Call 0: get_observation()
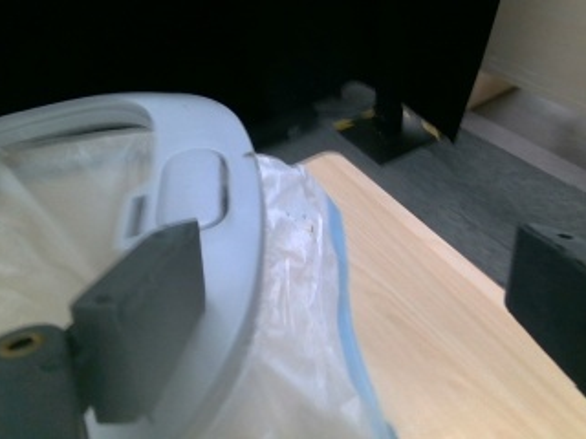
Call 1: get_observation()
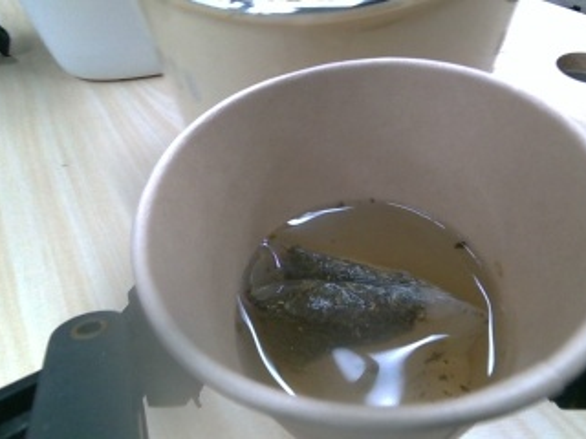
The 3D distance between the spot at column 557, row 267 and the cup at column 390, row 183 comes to 6 cm.
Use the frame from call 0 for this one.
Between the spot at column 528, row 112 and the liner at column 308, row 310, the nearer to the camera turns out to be the liner at column 308, row 310.
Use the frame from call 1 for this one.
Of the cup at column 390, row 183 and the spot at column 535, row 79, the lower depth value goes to the cup at column 390, row 183.
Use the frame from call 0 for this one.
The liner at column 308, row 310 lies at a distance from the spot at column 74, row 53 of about 120 cm.
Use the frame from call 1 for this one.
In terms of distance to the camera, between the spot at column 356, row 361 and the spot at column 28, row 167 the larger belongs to the spot at column 28, row 167.
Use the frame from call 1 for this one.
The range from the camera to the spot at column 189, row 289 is 8 cm.
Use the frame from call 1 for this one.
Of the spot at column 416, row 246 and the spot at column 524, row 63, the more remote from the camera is the spot at column 524, row 63.
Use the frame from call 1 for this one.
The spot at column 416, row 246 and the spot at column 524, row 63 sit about 27 cm from each other.
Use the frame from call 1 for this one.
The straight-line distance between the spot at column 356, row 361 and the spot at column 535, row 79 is 29 cm.
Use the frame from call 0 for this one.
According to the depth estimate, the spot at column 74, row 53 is 110 cm from the camera.
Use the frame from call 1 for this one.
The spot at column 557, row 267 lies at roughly 8 cm from the camera.
